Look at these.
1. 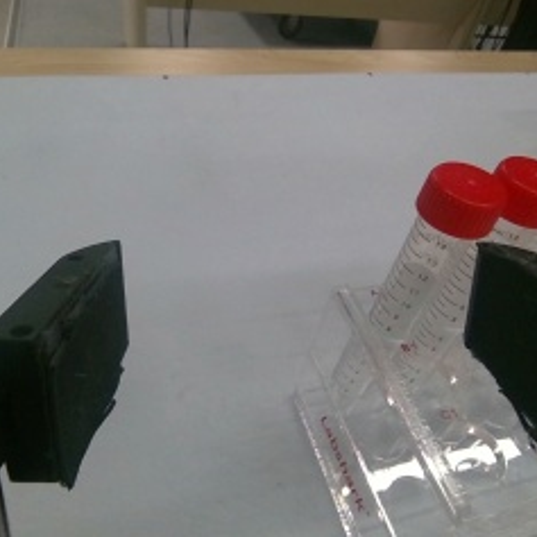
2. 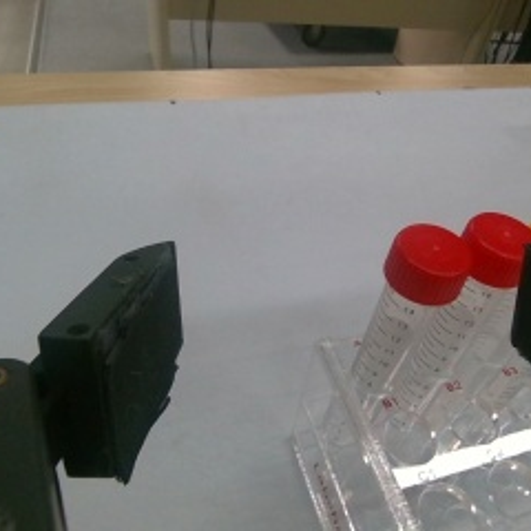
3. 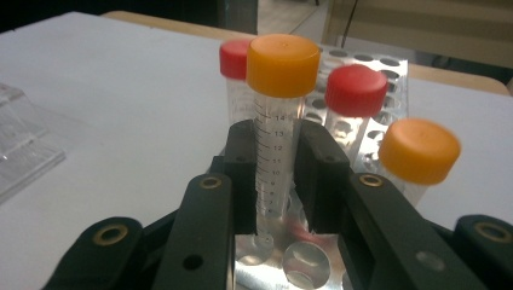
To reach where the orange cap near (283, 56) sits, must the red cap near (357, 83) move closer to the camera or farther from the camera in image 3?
closer
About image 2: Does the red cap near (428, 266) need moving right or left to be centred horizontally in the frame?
left
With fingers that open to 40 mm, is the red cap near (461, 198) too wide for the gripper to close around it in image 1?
No.
